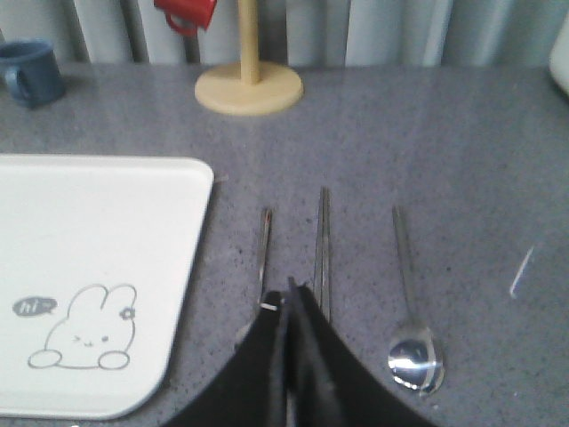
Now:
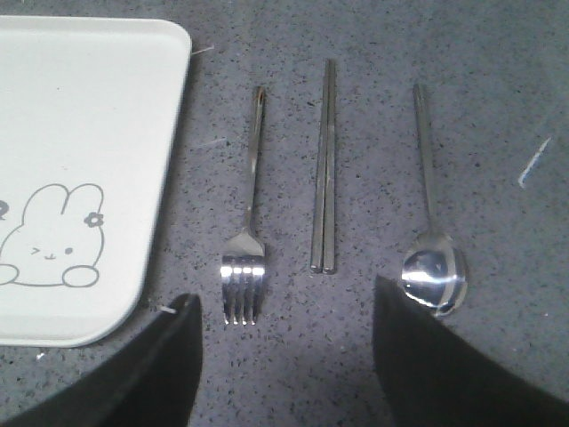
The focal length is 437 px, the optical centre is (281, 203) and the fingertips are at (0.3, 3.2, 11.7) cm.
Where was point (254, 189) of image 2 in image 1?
[262, 288]
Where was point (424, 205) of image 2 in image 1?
[405, 301]
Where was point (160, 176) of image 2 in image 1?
[184, 278]
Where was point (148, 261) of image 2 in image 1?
[171, 347]
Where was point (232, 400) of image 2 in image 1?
out of view
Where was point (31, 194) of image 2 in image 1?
[76, 293]
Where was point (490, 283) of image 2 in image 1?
[465, 367]
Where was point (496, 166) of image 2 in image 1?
[465, 270]
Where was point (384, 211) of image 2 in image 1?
[371, 306]
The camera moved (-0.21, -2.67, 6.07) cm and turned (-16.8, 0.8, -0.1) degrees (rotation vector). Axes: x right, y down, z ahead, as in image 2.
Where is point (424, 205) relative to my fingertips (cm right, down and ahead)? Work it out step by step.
Same point in image 1: (405, 301)
Lens distortion: small
With the camera's turn undone = (405, 301) rotated by (16.8, -0.8, 0.1) degrees = (396, 171)
Shift in y = 171 - 205 = -34 px
Pixels from centre = 171 - 203 = -32 px
Depth = (focal length · move down - pixels from centre · move ahead) / shift = (437 · (-2.67) - (-32) · 6.07) / (-34) = (-1166.79 - (-194.24)) / (-34) = -972.55 / (-34) = 28.6 cm
Right of the camera = (x - centre x) · depth / focal length = (424 - 281) · 28.6 / 437 = 9.4 cm
Down from the camera = (y - centre y) · depth / focal length = (205 - 203) · 28.6 / 437 = 0.1 cm
From the fingertips = (right, down, depth) - fingertips = (9.4, 0.1, 28.6) - (0.3, 3.2, 11.7) = (9.1, -3.1, 16.9) cm
Between the fingers? no
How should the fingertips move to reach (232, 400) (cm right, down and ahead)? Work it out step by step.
Same point in image 1: out of view, so can't triangulate
Depth ≈ 21.9 cm
Right of the camera = (x - centre x) · depth / focal length = (232 - 281) · 21.9 / 437 = -2.5 cm
Down from the camera = (y - centre y) · depth / focal length = (400 - 203) · 21.9 / 437 = 9.9 cm
From the fingertips = (right, down, depth) - fingertips = (-2.5, 9.9, 21.9) - (0.3, 3.2, 11.7) = (-2.8, 6.7, 10.2) cm
Between the fingers? no
